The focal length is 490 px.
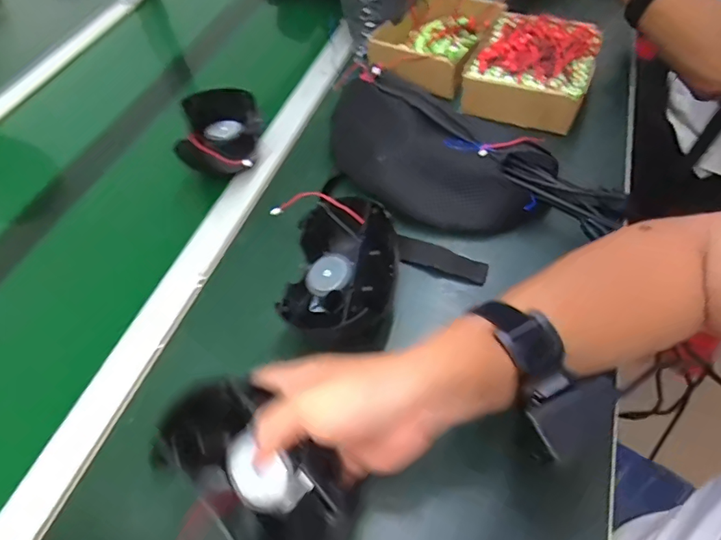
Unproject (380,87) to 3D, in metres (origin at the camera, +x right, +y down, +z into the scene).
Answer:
(0.023, -0.205, 0.556)

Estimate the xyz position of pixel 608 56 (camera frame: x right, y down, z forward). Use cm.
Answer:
(32.5, -28.0, 64.8)

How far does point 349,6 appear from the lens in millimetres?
684

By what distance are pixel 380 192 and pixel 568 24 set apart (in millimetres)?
316

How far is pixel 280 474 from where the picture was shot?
316mm

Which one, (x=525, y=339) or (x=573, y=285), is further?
(x=573, y=285)

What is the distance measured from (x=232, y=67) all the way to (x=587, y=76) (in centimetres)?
68.9

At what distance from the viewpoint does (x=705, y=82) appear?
0.57 meters

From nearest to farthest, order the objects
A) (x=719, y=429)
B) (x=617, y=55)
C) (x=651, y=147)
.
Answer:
(x=719, y=429) → (x=617, y=55) → (x=651, y=147)

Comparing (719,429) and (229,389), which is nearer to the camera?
(229,389)

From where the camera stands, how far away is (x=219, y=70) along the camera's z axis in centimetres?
100.6

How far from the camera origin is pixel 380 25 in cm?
67.8

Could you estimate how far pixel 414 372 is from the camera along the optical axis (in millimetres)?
306

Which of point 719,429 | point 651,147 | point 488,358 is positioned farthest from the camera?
point 651,147

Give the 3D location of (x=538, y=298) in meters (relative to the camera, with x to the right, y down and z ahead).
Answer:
(0.125, 0.020, 0.347)

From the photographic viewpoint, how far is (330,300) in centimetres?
41.2

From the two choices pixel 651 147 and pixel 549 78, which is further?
pixel 651 147

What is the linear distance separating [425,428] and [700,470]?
15.48 inches

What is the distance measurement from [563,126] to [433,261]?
0.24 meters

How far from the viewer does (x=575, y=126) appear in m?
0.57

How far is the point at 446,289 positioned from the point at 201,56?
0.84m

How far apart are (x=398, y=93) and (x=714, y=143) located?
49.1 centimetres

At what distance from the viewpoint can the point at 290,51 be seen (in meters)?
0.88
